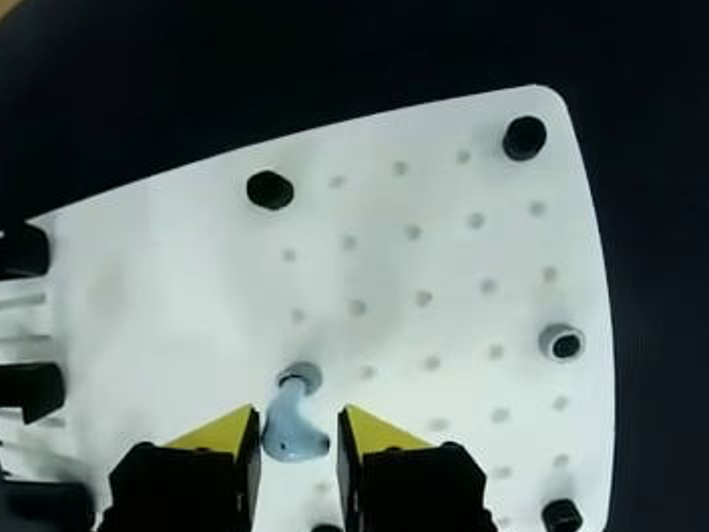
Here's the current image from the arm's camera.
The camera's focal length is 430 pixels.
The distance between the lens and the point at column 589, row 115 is 0.125 m.
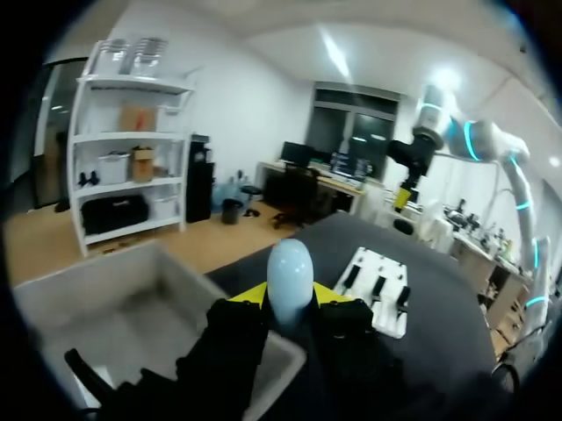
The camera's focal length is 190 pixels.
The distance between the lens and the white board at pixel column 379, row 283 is 0.311 m.
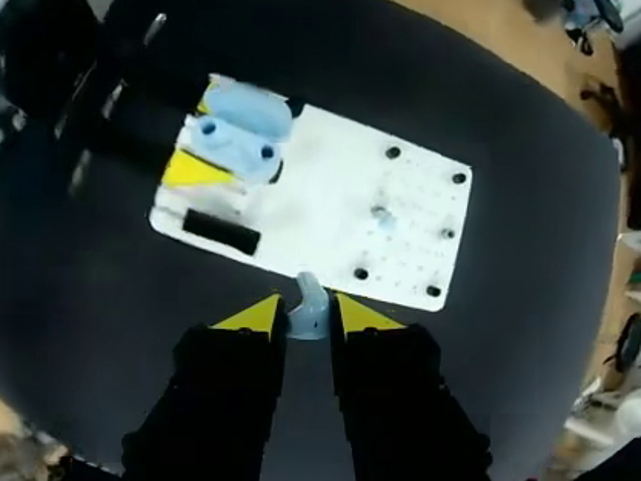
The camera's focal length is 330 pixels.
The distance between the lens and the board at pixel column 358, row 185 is 0.306 m.
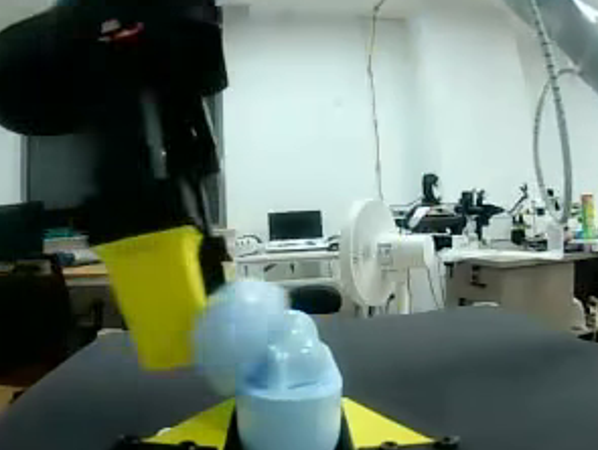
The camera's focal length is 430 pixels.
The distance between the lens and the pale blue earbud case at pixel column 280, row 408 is 0.079 m.
